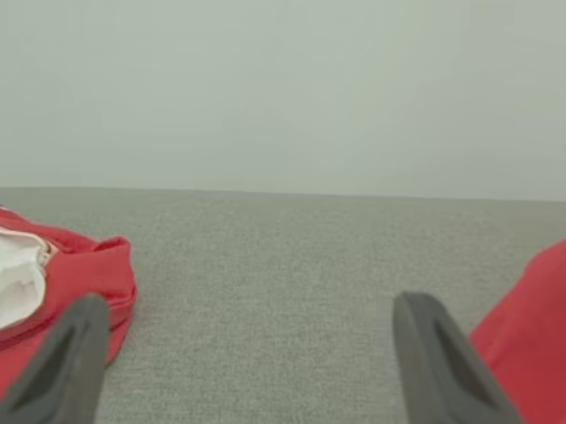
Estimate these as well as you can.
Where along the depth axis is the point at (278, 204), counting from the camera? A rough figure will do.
That's 48 cm.
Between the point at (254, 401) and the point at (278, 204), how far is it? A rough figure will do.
Best guess: 21 cm.
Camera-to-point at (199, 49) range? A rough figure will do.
The point at (199, 49) sits about 63 cm away.
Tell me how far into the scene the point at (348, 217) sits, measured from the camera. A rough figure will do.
Somewhere near 45 cm.
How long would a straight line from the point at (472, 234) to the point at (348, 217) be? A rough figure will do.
Straight line: 8 cm.
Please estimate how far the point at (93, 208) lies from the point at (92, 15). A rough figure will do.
It comes to 22 cm.
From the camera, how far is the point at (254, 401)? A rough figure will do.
The depth is 28 cm.
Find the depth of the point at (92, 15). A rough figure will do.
Around 61 cm.
